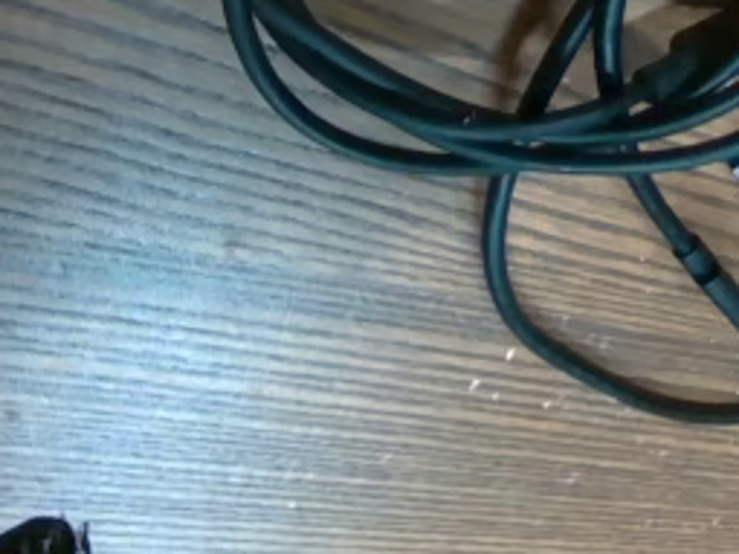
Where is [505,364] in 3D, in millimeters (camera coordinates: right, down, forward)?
(31, 20, 211)

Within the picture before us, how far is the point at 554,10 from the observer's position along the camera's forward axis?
16.4 centimetres

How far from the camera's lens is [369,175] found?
0.587ft

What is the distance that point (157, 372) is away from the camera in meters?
0.198

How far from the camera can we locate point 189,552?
0.754ft

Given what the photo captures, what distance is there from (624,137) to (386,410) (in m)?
0.090

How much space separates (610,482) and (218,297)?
0.378 ft

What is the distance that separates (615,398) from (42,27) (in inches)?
5.64

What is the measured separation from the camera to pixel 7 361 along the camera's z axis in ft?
0.629

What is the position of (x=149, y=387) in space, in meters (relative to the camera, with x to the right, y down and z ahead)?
(-0.042, 0.022, 0.200)

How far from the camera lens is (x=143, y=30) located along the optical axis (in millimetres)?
158

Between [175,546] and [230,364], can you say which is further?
[175,546]

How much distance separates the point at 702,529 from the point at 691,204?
0.114m

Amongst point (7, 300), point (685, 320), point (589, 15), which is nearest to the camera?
point (589, 15)

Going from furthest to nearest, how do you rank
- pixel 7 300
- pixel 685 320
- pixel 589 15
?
1. pixel 685 320
2. pixel 7 300
3. pixel 589 15

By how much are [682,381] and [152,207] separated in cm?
12.9

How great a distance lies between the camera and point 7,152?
0.168 meters

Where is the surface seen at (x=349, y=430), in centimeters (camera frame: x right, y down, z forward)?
(-0.3, 3.4, 21.6)

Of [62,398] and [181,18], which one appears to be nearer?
[181,18]

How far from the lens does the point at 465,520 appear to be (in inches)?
9.42

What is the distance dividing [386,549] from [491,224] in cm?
10.0

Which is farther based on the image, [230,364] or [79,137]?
[230,364]

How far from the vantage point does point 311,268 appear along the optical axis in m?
0.189
